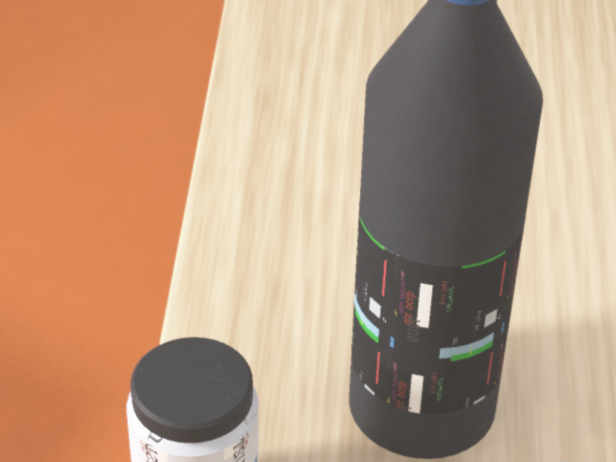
Query: Let me know the depth of the jar at pixel (192, 404).
[A] 30.9 in
[B] 14.5 in
[C] 66.0 in
Result: [A] 30.9 in
Query: Is the spot at (530, 235) nearer the camera than the spot at (117, 428) is?
[A] No
[B] Yes
Result: [B] Yes
Query: For this image, determine the depth of the spot at (537, 387).
[A] 37.2 in
[B] 19.4 in
[C] 136.8 in
[D] 71.3 in
Result: [A] 37.2 in
Query: What's the depth to the spot at (140, 182)?
[A] 42.8 in
[B] 91.1 in
Result: [B] 91.1 in
Query: which is nearer, the spot at (544, 43) or the spot at (230, 320)
[A] the spot at (230, 320)
[B] the spot at (544, 43)
Result: [A] the spot at (230, 320)
Query: Compute the norm of the vector from the spot at (322, 128) to the jar at pixel (192, 404).
[A] 28.1 in
[B] 14.9 in
Result: [B] 14.9 in
